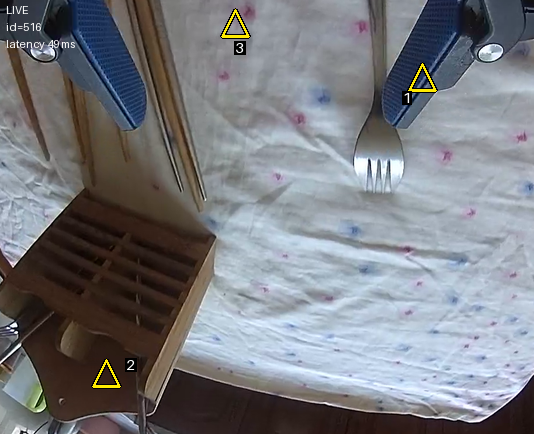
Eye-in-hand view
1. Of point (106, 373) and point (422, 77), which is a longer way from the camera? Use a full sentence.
Between point (106, 373) and point (422, 77), the more distant from the lens is point (106, 373).
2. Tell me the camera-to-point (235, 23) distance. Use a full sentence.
Point (235, 23) has a depth from the camera of 17.2 cm.
